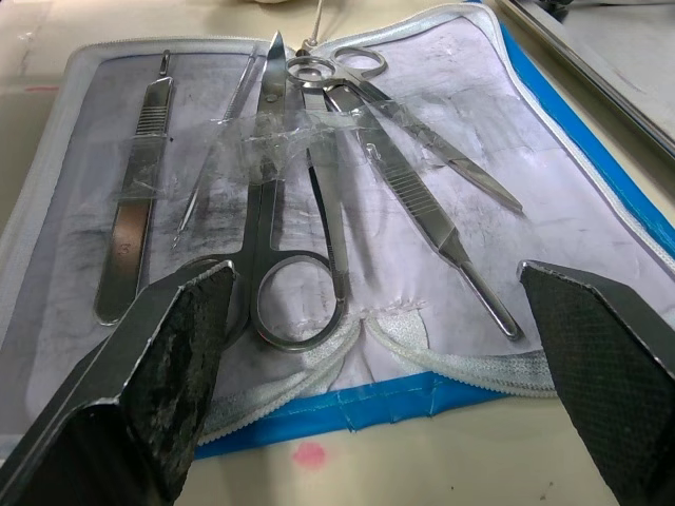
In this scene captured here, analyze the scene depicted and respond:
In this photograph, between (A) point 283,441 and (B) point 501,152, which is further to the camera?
(B) point 501,152

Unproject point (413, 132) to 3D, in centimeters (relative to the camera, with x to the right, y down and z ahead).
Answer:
(2.6, -3.9, 14.2)

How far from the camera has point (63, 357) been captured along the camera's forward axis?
9.1 cm

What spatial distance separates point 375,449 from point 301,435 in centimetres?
1.5

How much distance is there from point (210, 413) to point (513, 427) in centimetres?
6.2

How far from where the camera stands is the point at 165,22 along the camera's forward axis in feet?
0.666

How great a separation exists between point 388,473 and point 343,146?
0.315 feet

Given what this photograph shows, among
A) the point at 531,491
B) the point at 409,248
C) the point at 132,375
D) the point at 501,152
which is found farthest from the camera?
the point at 501,152

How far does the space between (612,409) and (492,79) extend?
13.6cm

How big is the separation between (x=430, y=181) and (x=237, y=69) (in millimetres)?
95

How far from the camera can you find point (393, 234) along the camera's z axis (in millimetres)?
114

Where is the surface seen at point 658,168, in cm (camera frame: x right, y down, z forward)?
(10.5, -2.6, 13.6)

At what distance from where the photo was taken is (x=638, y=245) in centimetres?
11.1

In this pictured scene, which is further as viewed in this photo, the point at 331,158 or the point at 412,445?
the point at 331,158

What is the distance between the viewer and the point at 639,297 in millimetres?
70

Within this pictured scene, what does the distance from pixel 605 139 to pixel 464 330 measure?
0.098 metres

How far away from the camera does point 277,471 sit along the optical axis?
0.080m

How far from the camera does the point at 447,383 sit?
3.55 inches

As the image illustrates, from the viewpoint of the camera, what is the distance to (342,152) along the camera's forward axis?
5.30 inches

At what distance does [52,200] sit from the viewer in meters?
0.122

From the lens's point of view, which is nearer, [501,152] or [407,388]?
[407,388]

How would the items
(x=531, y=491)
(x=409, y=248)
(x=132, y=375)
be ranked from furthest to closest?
(x=409, y=248) > (x=531, y=491) > (x=132, y=375)

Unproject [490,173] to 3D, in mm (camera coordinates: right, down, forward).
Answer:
(47, -22, 128)
